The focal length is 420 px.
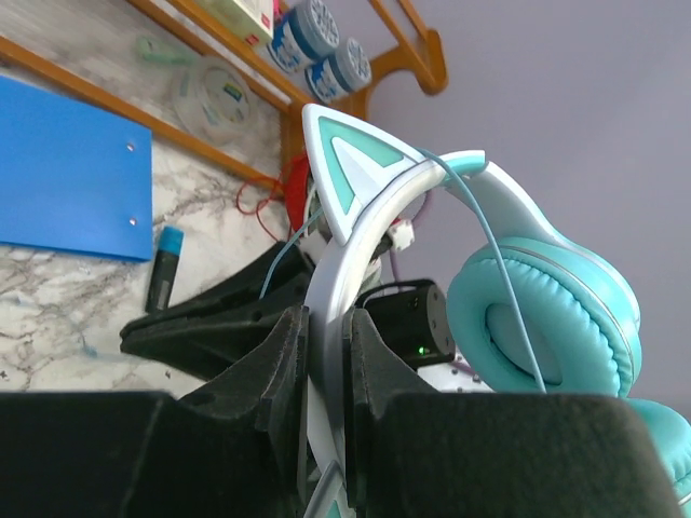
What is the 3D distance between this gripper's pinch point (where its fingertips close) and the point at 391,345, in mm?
195

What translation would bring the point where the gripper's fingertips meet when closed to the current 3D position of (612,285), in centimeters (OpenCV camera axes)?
(11.4, -1.0, 2.1)

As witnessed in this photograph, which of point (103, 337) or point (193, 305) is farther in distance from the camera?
point (103, 337)

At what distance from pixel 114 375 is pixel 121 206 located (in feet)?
0.574

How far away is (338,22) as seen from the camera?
0.677 m

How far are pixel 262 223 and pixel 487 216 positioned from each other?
506 mm

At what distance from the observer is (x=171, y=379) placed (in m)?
0.471

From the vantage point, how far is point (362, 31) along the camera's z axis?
26.62 inches

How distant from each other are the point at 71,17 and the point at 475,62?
0.560m

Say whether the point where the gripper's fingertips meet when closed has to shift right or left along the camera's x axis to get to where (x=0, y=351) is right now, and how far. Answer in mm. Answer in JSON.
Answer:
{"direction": "left", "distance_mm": 283}

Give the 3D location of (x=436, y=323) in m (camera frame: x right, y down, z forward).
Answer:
(0.069, 0.047, 0.335)

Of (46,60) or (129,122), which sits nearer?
(46,60)

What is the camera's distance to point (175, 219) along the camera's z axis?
526mm

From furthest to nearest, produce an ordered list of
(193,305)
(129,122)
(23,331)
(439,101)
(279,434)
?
(439,101), (129,122), (23,331), (193,305), (279,434)

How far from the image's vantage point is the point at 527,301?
177 mm

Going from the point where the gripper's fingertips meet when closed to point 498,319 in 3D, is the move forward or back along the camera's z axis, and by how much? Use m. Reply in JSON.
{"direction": "forward", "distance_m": 0.046}

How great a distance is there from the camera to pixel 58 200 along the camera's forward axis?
0.400 meters

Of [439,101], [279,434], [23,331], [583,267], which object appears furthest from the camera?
[439,101]

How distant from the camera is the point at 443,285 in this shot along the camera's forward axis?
817 millimetres

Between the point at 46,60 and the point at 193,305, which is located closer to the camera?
the point at 193,305

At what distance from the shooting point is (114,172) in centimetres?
45.0

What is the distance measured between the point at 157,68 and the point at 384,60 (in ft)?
1.056

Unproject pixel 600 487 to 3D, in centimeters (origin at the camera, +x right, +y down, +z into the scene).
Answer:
(1.8, 1.6, 3.0)

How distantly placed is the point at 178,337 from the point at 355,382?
213 mm

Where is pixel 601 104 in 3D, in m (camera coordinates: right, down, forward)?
(0.355, -0.225, 0.588)

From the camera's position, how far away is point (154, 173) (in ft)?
1.697

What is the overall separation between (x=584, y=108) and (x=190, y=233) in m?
0.574
